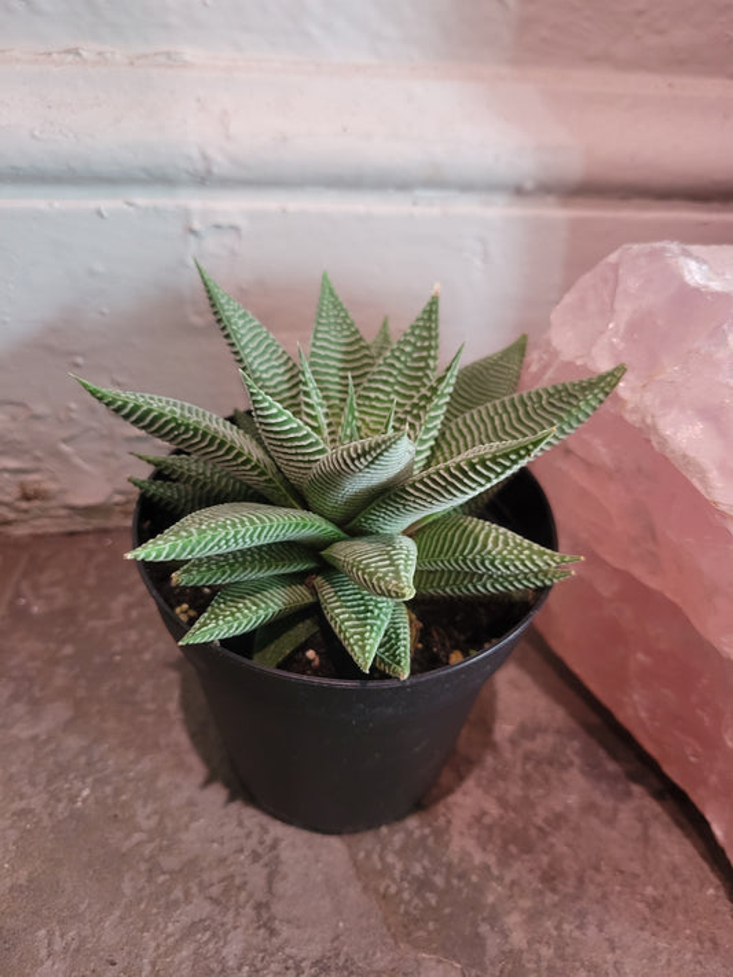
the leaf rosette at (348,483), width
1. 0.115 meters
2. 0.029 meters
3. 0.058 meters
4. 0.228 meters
1. 0.115 meters
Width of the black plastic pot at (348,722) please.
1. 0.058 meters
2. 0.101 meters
2. 0.101 meters
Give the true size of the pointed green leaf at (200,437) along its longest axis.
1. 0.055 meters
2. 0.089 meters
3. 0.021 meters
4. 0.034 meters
1. 0.055 meters
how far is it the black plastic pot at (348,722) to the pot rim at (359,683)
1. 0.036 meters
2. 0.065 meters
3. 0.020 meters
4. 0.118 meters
3. 0.020 meters
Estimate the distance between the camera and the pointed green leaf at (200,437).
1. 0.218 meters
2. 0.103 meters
1. 0.218 meters
